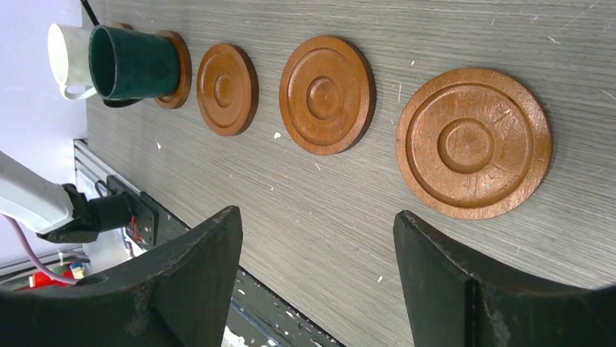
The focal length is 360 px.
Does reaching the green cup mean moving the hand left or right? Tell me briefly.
My answer: left.
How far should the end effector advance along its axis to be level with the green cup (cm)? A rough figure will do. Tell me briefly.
Close to 31 centimeters.
